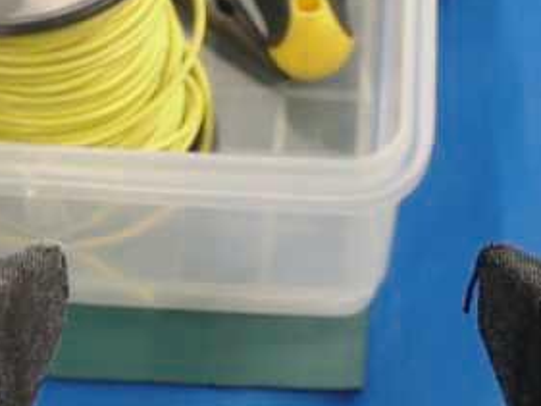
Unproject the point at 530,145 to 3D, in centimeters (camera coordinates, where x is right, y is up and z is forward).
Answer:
(7.7, 1.7, 36.5)

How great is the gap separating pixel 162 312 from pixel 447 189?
0.297 ft

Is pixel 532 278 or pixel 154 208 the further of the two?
pixel 154 208

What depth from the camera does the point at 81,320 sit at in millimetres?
333

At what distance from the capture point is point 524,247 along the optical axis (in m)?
0.345

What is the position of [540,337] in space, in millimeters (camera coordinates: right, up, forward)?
(30, -15, 138)

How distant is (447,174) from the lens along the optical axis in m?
0.360

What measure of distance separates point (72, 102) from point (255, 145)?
7.2 centimetres

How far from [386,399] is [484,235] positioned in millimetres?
59

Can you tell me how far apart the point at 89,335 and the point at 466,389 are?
10.2cm

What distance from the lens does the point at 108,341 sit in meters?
0.329

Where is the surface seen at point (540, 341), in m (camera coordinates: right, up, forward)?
(0.030, -0.016, 0.138)

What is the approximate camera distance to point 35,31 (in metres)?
0.275

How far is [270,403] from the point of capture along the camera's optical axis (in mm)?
319

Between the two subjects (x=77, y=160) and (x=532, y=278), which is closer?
(x=532, y=278)

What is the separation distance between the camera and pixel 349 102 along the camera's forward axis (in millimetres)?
371

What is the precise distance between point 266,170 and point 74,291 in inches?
3.34

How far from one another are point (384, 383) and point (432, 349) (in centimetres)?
1.7

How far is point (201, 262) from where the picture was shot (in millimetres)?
307

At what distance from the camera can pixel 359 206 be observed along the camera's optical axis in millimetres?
272
